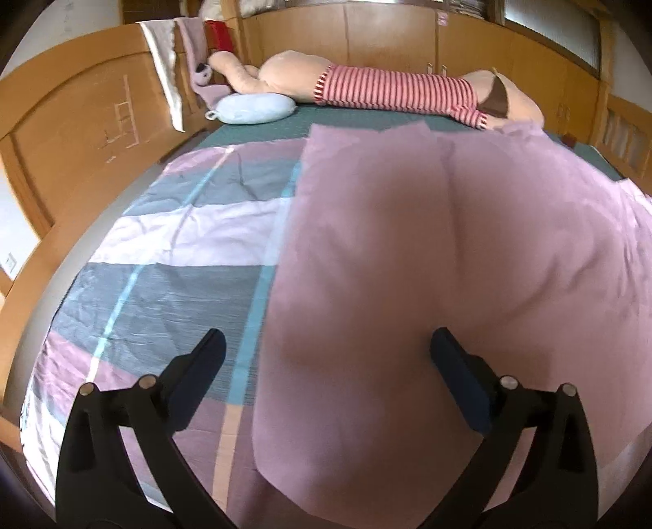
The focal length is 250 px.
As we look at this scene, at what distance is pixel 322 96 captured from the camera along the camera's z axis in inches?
28.77

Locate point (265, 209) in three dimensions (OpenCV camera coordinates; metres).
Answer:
(-0.095, -0.077, 0.375)

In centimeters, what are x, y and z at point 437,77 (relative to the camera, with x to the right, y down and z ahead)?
(40.1, -66.1, 66.0)

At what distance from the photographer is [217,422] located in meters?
0.171

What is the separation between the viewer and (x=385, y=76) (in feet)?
2.217

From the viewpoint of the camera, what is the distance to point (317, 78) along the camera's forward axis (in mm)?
691

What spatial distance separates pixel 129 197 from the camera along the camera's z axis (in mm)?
472

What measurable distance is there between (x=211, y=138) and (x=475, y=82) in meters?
0.955

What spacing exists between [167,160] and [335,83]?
0.594 m

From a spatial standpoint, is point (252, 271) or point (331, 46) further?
point (331, 46)

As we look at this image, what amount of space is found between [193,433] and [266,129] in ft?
2.552

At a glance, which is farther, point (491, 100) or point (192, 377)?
point (491, 100)

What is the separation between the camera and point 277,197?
0.396 m

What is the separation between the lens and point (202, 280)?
0.285 metres

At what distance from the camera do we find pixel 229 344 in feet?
0.744

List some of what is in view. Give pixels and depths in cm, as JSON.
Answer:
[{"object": "red-striped shirt", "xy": [391, 90], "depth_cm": 68.2}, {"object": "green mattress", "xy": [359, 118], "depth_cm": 69.6}, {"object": "pale blue cushion", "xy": [255, 108], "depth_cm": 68.9}]

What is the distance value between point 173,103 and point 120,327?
67.4 cm

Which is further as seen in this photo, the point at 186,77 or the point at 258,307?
the point at 186,77
